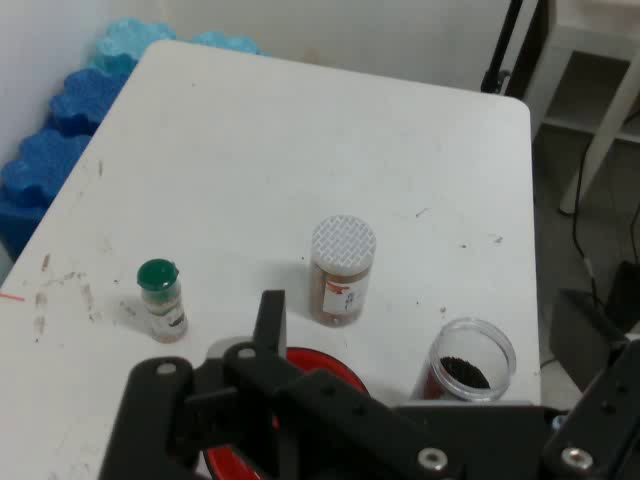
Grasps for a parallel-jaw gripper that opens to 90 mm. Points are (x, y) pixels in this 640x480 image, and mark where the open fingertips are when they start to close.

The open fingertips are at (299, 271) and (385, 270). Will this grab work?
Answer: Yes

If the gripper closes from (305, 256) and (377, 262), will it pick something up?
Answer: Yes

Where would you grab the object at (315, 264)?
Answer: [[301, 252], [382, 264]]

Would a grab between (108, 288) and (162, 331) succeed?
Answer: No

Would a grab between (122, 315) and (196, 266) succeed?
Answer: Yes

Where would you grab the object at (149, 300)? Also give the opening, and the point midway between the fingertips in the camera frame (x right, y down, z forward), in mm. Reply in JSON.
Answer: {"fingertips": [[130, 299], [192, 281]], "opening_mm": 60, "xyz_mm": [-157, 50, 595]}

